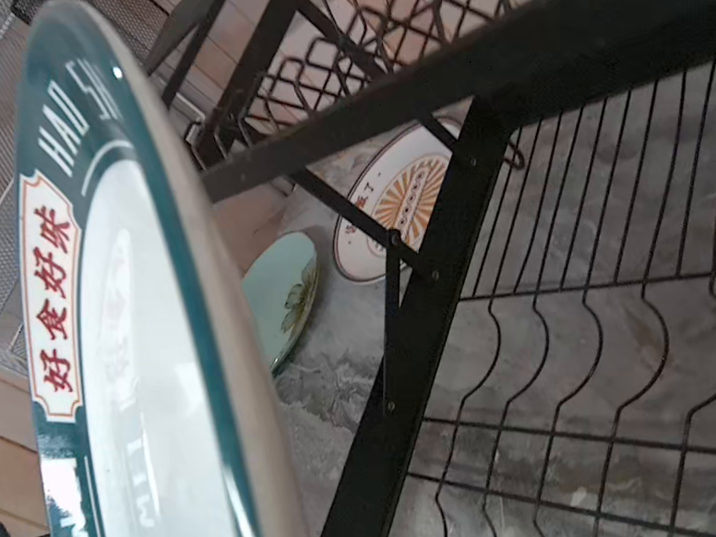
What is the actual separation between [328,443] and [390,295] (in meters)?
0.174

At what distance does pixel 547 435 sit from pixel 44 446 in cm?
29.0

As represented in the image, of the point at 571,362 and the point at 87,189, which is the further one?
the point at 571,362

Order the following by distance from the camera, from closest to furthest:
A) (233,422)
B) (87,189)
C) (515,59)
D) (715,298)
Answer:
(233,422) → (87,189) → (515,59) → (715,298)

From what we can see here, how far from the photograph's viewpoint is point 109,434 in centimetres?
17.9

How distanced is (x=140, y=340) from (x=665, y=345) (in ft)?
1.003

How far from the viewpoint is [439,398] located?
465mm

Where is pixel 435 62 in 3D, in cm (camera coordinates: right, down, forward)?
(2.2, -5.6, 18.8)

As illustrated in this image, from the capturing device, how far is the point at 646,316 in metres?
0.380

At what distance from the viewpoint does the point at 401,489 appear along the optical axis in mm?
429

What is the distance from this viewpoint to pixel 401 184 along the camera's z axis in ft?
2.127

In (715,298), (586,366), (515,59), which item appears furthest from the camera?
(586,366)

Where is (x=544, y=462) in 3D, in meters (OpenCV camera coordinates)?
(0.110, 0.110, 0.375)

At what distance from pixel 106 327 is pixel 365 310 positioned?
43.5 cm

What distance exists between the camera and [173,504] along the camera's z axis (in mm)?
150

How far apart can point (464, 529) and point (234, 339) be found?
0.369 meters

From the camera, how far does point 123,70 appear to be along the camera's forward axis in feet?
0.282

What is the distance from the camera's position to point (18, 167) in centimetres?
17.8

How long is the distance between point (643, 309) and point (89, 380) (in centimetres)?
32.0

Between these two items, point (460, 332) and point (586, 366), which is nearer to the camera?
point (586, 366)

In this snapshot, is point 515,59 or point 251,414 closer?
point 251,414

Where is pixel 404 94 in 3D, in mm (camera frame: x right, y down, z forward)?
(14, -52, 203)

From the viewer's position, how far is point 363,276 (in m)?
0.618
